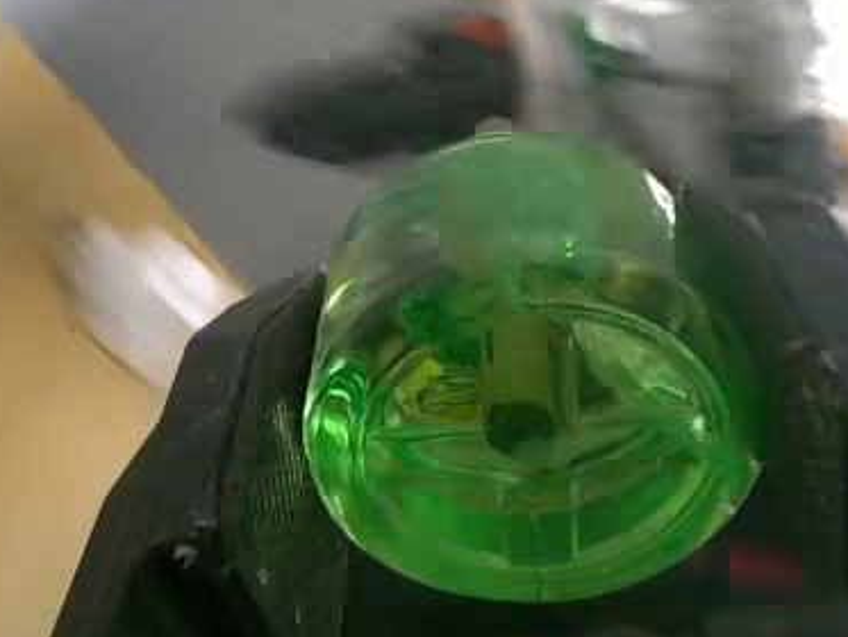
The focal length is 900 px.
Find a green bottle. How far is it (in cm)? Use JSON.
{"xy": [533, 419], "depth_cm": 9.0}
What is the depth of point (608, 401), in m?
0.089
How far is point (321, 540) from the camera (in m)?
0.089
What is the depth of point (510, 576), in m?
0.094
